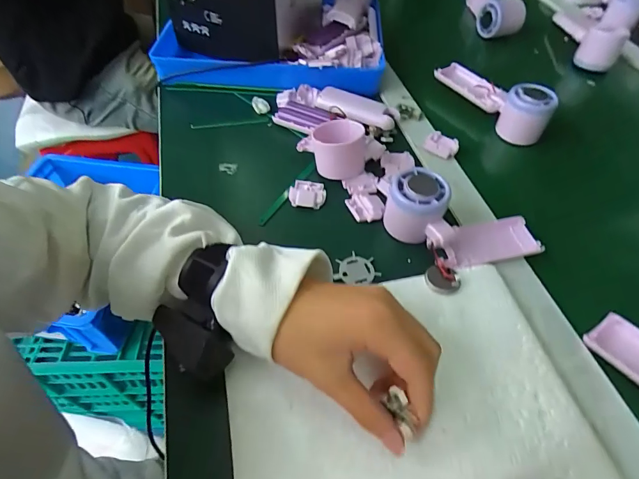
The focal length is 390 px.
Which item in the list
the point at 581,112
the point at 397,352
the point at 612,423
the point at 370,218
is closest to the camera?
the point at 397,352

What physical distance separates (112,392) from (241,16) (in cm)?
69.9

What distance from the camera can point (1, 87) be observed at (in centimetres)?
93.7

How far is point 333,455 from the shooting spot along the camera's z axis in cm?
25.4

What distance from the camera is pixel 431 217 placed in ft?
1.161

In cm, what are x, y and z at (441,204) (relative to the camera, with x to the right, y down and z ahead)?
(11.2, -3.2, 35.6)

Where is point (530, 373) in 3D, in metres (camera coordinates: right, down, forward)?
(0.161, 0.103, 0.296)

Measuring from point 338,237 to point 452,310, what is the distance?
0.128m

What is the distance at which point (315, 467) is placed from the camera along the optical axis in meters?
0.250

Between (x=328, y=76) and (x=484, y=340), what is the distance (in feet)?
1.202

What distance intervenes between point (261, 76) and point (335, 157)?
0.160m

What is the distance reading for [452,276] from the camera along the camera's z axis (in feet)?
1.121

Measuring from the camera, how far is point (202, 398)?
0.990 feet

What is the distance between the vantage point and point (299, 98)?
0.498m

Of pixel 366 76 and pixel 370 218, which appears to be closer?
pixel 370 218

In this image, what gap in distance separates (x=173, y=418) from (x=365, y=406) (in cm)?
15.7

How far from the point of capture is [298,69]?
1.680ft

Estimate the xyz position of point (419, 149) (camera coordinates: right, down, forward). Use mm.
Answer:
(121, -109, 469)

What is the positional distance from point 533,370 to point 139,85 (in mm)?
821

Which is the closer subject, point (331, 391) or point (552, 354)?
point (331, 391)

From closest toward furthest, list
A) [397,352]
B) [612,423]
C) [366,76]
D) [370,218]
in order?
[397,352], [612,423], [370,218], [366,76]

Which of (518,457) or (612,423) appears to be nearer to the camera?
(518,457)

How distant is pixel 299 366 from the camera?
247 mm
